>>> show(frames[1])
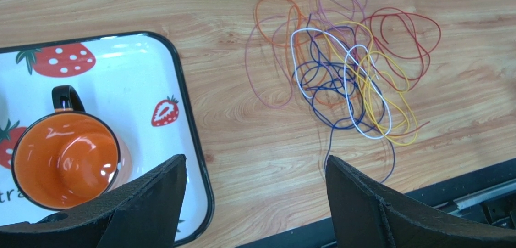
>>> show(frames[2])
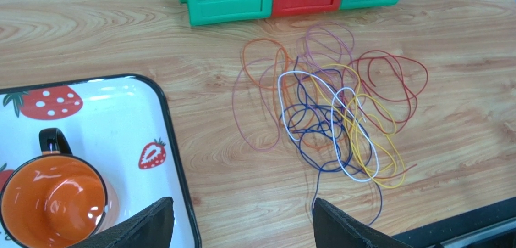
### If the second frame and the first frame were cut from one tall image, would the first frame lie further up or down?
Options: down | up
down

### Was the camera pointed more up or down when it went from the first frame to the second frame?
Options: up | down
up

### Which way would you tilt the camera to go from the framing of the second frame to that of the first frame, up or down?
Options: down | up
down

